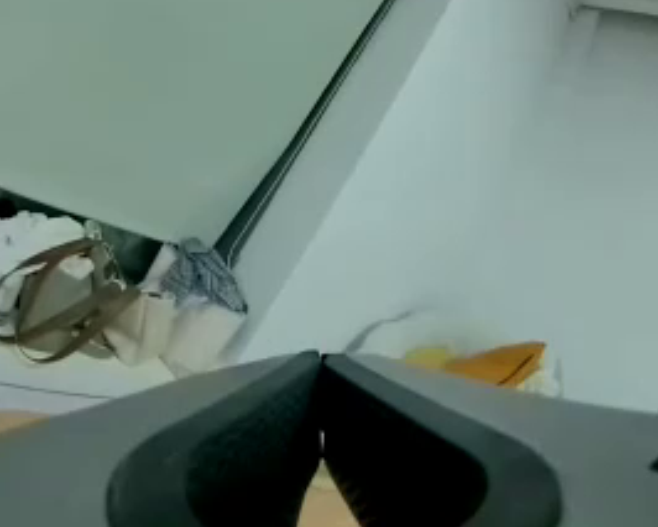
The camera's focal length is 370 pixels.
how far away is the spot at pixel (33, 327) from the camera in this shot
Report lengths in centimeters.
About 64.2 centimeters.

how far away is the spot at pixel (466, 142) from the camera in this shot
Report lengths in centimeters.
About 132.9 centimeters.

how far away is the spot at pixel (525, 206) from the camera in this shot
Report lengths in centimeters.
About 164.1 centimeters.

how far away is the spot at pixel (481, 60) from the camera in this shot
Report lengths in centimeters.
About 114.9 centimeters.

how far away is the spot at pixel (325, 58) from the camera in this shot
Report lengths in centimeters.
About 103.9 centimeters.

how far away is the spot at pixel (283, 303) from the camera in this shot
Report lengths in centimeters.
About 107.1 centimeters.

